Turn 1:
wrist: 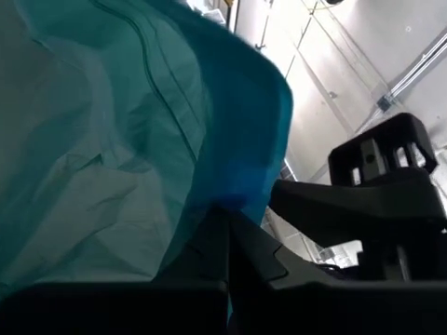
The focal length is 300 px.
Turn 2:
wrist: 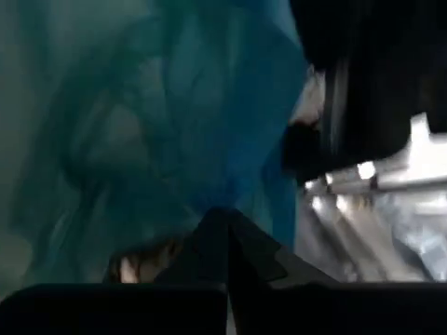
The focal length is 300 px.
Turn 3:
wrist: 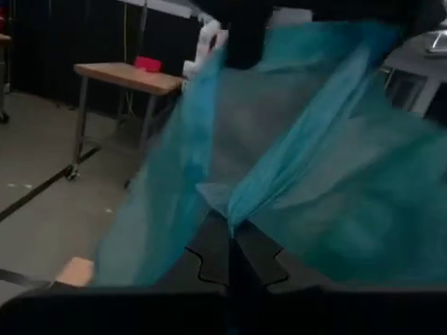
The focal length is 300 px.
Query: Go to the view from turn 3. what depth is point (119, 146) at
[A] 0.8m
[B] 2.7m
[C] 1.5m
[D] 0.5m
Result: B
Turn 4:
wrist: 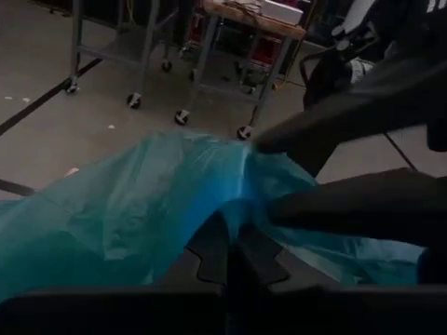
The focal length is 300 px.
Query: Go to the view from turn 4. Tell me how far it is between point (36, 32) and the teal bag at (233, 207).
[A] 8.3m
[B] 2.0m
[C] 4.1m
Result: C
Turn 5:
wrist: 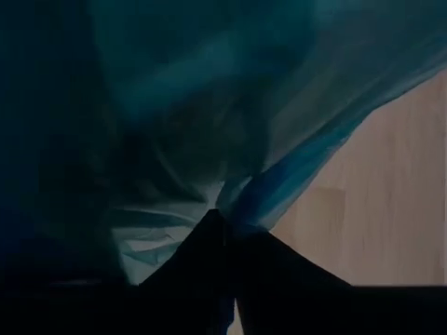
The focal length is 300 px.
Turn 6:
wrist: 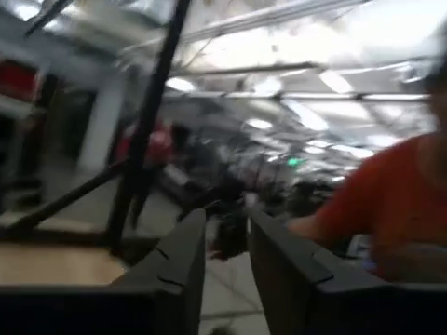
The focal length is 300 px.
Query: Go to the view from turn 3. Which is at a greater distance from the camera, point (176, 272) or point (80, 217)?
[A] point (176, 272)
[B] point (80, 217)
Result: B
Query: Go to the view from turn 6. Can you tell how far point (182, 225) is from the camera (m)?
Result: 0.1m
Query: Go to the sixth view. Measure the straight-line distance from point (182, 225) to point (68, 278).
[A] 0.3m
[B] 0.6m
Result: B
